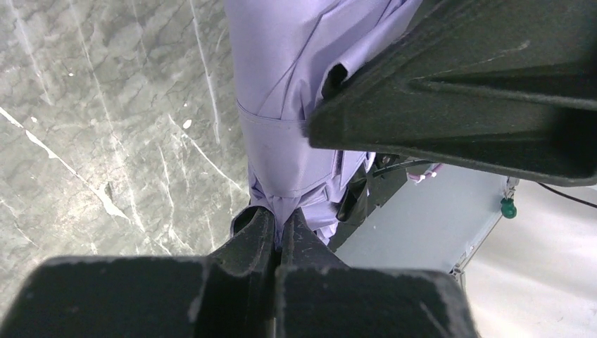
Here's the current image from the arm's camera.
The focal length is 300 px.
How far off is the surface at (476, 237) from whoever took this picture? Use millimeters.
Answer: Around 762 millimeters.
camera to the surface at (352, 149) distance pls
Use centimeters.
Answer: Around 9.9 centimeters.
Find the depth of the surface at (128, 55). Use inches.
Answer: Around 8.3 inches.
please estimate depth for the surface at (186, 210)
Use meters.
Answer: Around 0.273 meters.
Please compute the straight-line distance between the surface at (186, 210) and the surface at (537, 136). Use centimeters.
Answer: Around 25.6 centimeters.
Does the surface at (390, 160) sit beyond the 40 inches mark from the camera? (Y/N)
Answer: N.
